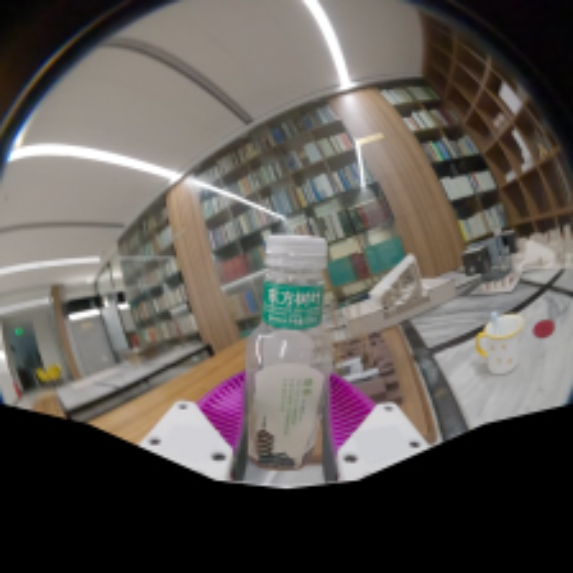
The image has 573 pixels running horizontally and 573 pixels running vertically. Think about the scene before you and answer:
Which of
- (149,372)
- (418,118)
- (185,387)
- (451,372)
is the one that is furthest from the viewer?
(418,118)

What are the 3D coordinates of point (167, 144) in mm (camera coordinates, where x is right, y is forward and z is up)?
(-1647, 2277, 1950)

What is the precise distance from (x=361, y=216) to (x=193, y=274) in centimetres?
243.6

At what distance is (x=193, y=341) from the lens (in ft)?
10.91

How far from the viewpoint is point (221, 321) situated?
303.2 centimetres

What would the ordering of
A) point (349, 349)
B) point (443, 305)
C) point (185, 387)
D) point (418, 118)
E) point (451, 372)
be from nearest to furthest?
point (451, 372) → point (349, 349) → point (443, 305) → point (185, 387) → point (418, 118)

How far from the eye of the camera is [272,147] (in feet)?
8.14

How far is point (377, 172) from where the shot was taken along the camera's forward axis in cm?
211.8

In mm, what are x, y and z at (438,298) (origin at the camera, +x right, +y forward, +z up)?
(658, 806, -53)

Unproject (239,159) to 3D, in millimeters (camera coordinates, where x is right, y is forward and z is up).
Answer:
(-650, 2657, 1716)

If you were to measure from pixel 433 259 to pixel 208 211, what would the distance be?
2936 mm

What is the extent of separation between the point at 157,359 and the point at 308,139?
3.14 metres

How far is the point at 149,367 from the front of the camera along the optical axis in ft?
5.55

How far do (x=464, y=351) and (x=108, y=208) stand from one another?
15.337 ft

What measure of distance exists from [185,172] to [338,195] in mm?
2404

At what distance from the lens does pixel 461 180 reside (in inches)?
69.11

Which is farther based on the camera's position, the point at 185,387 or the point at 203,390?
the point at 185,387

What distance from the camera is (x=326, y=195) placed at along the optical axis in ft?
7.72

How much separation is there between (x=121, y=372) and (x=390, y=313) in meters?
2.43

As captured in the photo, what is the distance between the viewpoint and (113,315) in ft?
17.33

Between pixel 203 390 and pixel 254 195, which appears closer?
pixel 203 390

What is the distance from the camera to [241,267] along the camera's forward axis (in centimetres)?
283.0

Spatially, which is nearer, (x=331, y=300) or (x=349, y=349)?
(x=349, y=349)
